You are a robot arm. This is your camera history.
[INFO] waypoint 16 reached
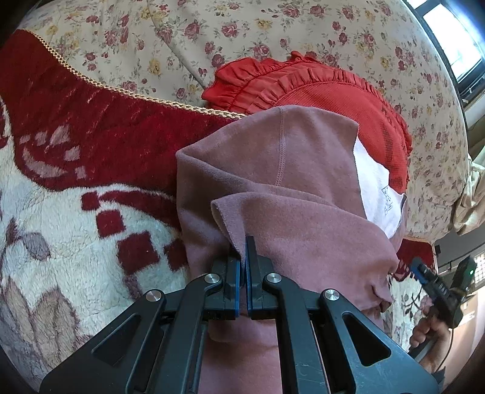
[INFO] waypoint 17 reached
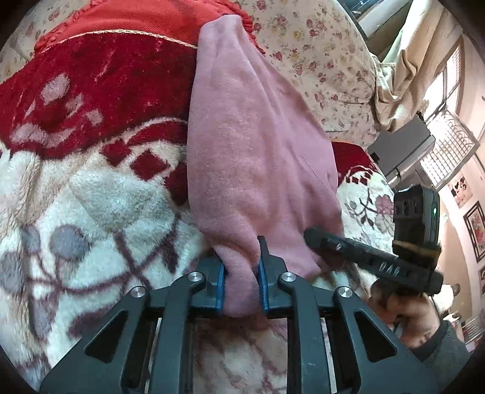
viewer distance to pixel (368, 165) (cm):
51.8
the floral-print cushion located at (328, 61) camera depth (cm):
37.6
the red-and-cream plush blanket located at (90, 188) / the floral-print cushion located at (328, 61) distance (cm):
58.4
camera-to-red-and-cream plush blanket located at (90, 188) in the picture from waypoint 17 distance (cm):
9.4
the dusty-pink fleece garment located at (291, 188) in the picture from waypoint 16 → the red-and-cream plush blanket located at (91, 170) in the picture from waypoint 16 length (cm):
17.6
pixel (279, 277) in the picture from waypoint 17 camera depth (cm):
8.1
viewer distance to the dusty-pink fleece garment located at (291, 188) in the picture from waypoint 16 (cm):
14.6
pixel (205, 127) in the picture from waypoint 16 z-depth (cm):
16.7
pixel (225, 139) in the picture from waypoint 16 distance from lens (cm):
14.8
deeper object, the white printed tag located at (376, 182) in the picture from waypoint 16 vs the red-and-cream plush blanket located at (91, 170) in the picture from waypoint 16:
white printed tag
